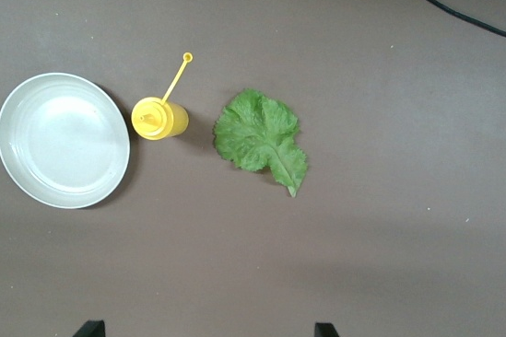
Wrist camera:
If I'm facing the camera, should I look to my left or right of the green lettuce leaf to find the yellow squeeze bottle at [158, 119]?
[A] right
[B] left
A
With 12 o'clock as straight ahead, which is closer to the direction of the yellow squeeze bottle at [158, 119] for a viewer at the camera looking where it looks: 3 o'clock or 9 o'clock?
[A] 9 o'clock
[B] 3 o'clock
A
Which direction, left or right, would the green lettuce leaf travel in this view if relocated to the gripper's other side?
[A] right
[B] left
B
